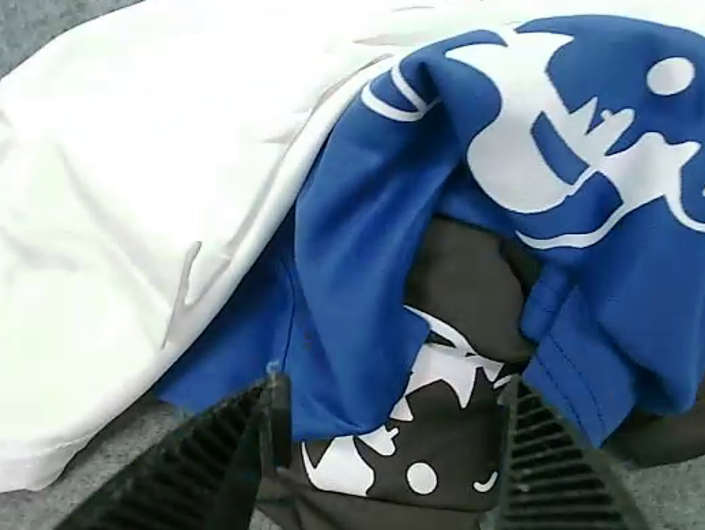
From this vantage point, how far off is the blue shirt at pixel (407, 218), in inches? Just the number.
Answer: 7
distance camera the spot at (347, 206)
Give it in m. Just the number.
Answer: 0.18
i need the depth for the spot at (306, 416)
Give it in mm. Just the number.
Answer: 208
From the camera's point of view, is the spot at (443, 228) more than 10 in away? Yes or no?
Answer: no
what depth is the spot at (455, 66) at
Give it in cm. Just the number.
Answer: 17
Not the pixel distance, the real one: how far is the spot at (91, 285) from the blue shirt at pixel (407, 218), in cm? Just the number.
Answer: 12
